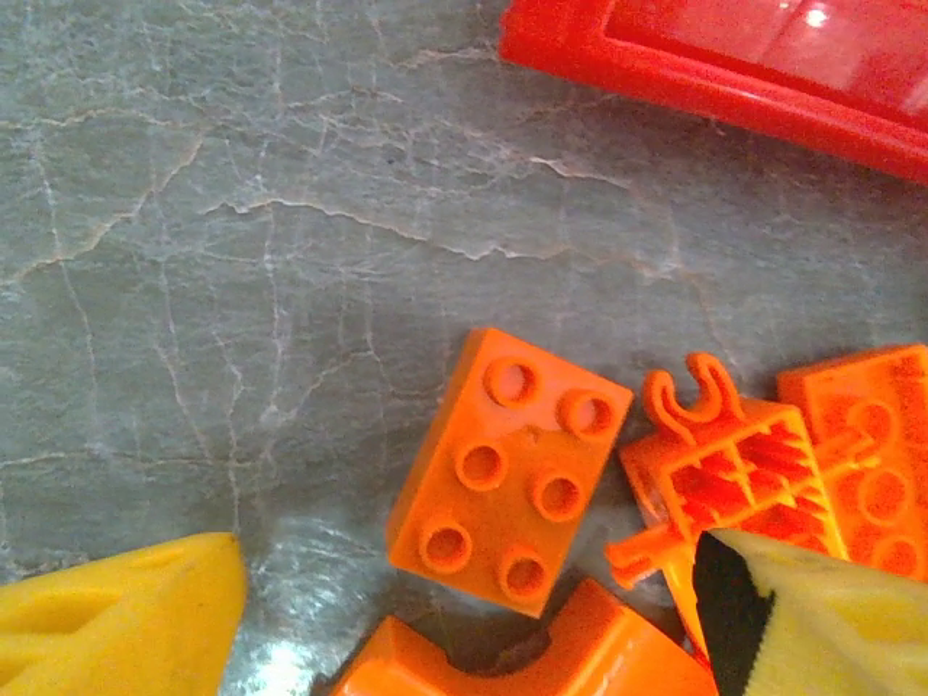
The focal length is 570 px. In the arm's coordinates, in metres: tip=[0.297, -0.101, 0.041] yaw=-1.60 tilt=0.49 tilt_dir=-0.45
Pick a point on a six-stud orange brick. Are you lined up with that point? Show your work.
Six-stud orange brick: at (508, 467)
Spot straight below the gripper: (454, 542)
Gap right in the image: about 0.011 m
Gap up in the image: about 0.013 m
Image right, in the arm's axes = (cos(yaw), sin(yaw)) = (cos(-1.60), sin(-1.60)) = (-0.029, -1.000)
Image up, in the arm's axes = (-sin(yaw), cos(yaw)) = (1.000, -0.029)
Move = gap right * image right + gap up * image up = 0.011 * (-0.029, -1.000) + 0.013 * (1.000, -0.029) = (0.013, -0.011) m
Goal = tip + move = (0.297, -0.101) + (0.013, -0.011) = (0.310, -0.112) m
Distance to move = sqrt(0.013^2 + (-0.011)^2) = 0.017 m
Lined up (within 0.02 m)? 0.017 < 0.02, so yes
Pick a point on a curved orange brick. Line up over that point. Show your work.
Curved orange brick: at (580, 653)
Spot straight below the gripper: (454, 542)
Gap right in the image: about 0.027 m
Gap up in the image: about -0.027 m
Image right, in the arm's axes = (cos(yaw), sin(yaw)) = (cos(-1.60), sin(-1.60)) = (-0.029, -1.000)
Image up, in the arm's axes = (-sin(yaw), cos(yaw)) = (1.000, -0.029)
Move = gap right * image right + gap up * image up = 0.027 * (-0.029, -1.000) + (-0.027) * (1.000, -0.029) = (-0.028, -0.026) m
Goal = tip + move = (0.297, -0.101) + (-0.028, -0.026) = (0.269, -0.127) m
Distance to move = sqrt((-0.028)^2 + (-0.026)^2) = 0.038 m
Lined up to begin with (within 0.02 m)? 0.038 >= 0.02, so no
